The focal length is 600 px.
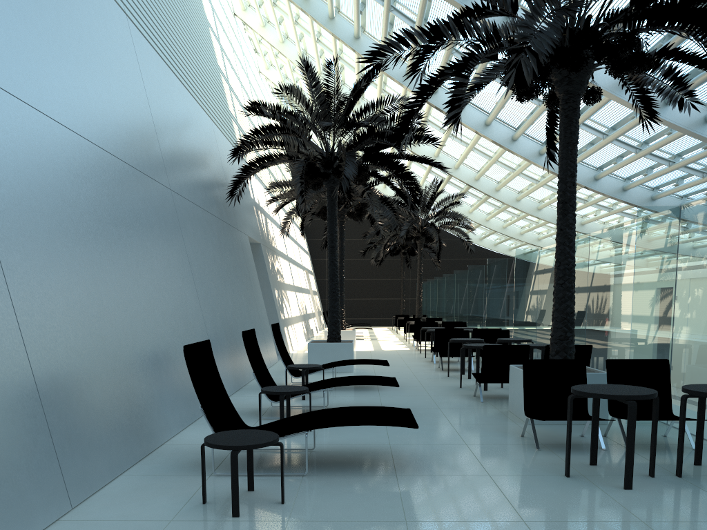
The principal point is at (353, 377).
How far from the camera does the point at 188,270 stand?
901cm

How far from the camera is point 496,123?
61.2ft

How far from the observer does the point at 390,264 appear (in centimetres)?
3772

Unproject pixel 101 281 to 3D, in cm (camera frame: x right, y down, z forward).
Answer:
(-245, -93, 585)

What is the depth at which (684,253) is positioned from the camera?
7.07 meters

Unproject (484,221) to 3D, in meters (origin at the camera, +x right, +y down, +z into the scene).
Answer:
(6.71, -8.00, 30.88)

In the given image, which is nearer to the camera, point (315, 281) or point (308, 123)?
point (308, 123)

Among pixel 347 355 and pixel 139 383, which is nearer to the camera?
pixel 139 383

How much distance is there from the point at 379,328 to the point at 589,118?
21113mm

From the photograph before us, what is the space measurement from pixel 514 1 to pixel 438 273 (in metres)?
30.8

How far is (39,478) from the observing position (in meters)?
4.12

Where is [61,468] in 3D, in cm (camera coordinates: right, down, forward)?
(-215, 67, 443)

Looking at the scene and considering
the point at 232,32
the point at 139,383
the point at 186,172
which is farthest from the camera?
the point at 232,32

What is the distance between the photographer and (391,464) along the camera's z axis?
5.66 meters

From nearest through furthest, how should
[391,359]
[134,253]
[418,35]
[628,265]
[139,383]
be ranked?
[139,383] → [134,253] → [418,35] → [628,265] → [391,359]

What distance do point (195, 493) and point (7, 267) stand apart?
85.1 inches

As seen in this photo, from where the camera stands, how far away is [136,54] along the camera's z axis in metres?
8.81

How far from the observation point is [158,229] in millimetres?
8005

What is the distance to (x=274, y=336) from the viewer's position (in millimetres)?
10333

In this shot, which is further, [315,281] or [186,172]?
[315,281]

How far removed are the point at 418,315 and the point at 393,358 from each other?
1062 cm

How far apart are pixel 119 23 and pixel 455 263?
30931 millimetres

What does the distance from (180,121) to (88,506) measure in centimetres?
831
